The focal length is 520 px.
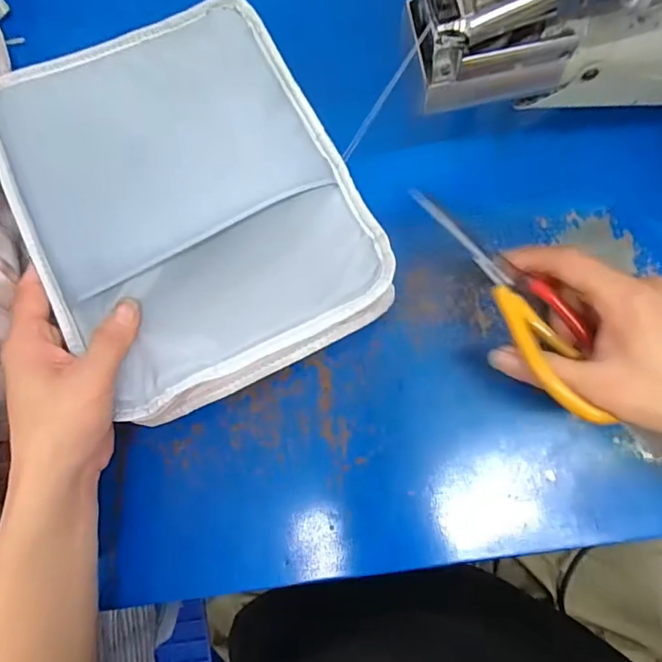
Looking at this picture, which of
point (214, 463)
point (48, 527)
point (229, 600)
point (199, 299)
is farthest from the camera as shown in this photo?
point (229, 600)

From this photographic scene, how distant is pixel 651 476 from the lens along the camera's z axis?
0.375 m

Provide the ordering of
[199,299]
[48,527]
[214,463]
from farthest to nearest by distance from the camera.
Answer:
[214,463] > [199,299] > [48,527]

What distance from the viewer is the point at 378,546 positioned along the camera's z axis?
38.0 cm

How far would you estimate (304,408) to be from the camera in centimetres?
39.7

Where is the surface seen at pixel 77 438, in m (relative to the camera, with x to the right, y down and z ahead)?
(-0.156, 0.066, 0.311)

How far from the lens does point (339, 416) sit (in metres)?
0.395

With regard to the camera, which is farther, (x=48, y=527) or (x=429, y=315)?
(x=429, y=315)

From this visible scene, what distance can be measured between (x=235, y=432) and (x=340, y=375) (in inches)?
3.66

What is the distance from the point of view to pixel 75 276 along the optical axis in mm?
344

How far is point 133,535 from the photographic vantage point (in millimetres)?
385

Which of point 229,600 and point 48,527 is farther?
point 229,600

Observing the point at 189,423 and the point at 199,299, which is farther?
the point at 189,423

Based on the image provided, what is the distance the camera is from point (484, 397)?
39.4 cm

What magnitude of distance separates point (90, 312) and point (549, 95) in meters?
0.330

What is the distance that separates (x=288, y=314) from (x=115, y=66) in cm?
24.0

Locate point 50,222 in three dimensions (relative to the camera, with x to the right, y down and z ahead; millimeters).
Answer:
(-192, -74, 352)

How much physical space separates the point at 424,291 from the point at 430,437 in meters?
0.113

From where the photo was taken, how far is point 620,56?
1.020ft

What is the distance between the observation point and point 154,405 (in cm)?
33.5

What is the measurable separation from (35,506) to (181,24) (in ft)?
1.239

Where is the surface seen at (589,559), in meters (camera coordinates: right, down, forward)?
(0.255, 0.226, 0.510)

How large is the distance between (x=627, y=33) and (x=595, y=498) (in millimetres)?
299
